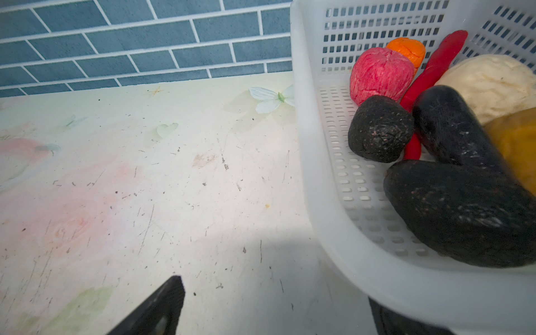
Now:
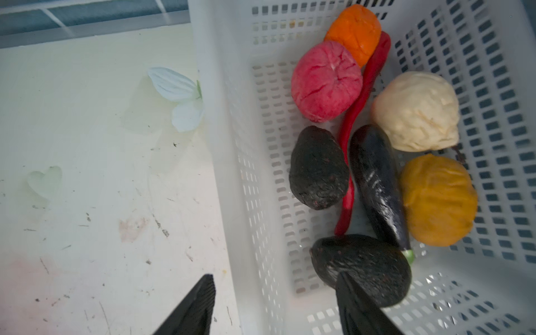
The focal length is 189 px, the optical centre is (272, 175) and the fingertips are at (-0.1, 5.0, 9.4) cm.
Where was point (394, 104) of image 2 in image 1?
[454, 78]
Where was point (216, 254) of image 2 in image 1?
[263, 190]
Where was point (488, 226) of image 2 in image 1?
out of view
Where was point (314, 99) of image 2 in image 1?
[370, 73]
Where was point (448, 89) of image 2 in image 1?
[510, 58]
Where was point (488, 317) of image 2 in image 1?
out of view
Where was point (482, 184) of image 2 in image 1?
out of view
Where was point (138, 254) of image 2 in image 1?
[199, 177]
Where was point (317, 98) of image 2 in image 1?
[373, 70]
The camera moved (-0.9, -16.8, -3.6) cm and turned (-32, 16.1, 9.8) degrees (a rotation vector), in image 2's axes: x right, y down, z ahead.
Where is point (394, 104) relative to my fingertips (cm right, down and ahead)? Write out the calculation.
Match in image 1: (454, 78)
Lens distortion: small
With the camera's turn undone = (454, 78) rotated by (32, -16.1, -9.8) degrees = (416, -119)
Disparity in y = -119 − 104 = -223 px
Pixels from centre = -119 − 175 = -294 px
Depth = (focal length × move down − pixels from centre × move ahead) / disparity = (189 × (-16.8) − (-294) × (-3.6)) / (-223) = (-3175.2 − 1058.4) / (-223) = -4233.6 / (-223) = 19.0 cm
Right of the camera ≈ 12.3 cm
Down from the camera ≈ -6.7 cm
From the fingertips = (right, down, depth) − fingertips = (12.3, -6.7, 19.0) − (-0.1, 5.0, 9.4) = (12.4, -11.7, 9.6) cm
Between the fingers? no
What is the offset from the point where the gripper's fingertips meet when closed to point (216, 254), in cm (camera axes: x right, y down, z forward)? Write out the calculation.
Match in image 1: (263, 190)
Lens distortion: small
With the camera's turn undone = (263, 190) rotated by (32, -16.1, -9.8) degrees = (194, 81)
Disparity in y = 81 − 254 = -173 px
Pixels from centre = 81 − 175 = -94 px
Depth = (focal length × move down − pixels from centre × move ahead) / disparity = (189 × (-16.8) − (-94) × (-3.6)) / (-173) = (-3175.2 − 338.4) / (-173) = -3513.6 / (-173) = 20.3 cm
Right of the camera ≈ -6.1 cm
Down from the camera ≈ 8.0 cm
From the fingertips = (right, down, depth) − fingertips = (-6.1, 8.0, 20.3) − (-0.1, 5.0, 9.4) = (-6.0, 3.0, 10.9) cm
Between the fingers? no
